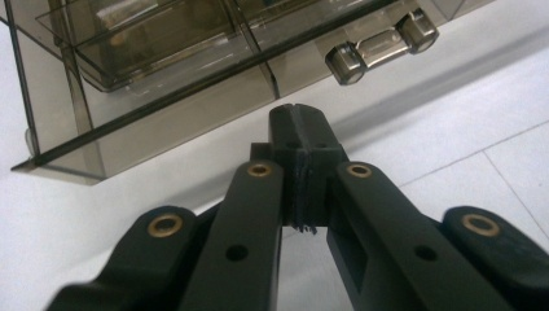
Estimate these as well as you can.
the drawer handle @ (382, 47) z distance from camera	0.09 metres.
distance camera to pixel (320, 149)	0.09 metres.
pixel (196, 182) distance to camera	0.13 metres.
